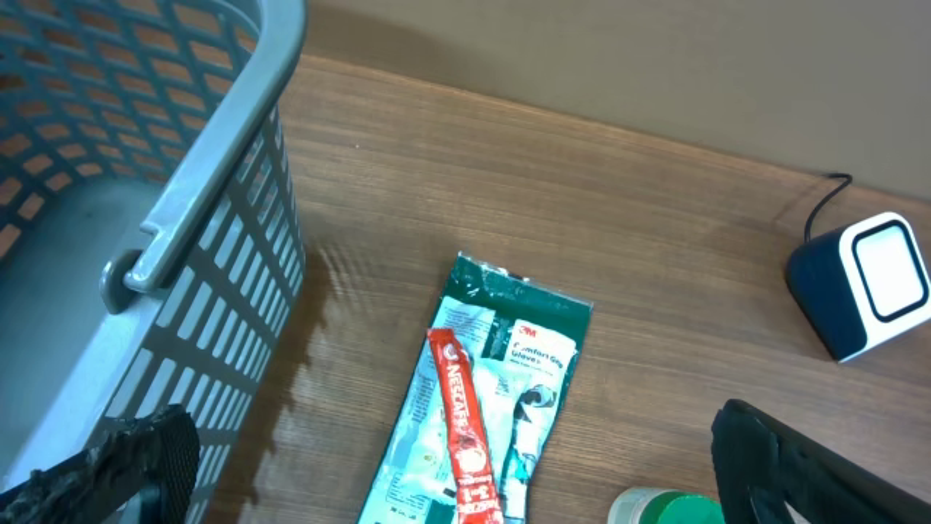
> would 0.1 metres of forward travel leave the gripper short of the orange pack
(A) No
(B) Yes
(B) Yes
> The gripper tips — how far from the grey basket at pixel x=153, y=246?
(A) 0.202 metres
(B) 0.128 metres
(B) 0.128 metres
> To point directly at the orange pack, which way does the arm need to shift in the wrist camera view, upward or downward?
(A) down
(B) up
(A) down
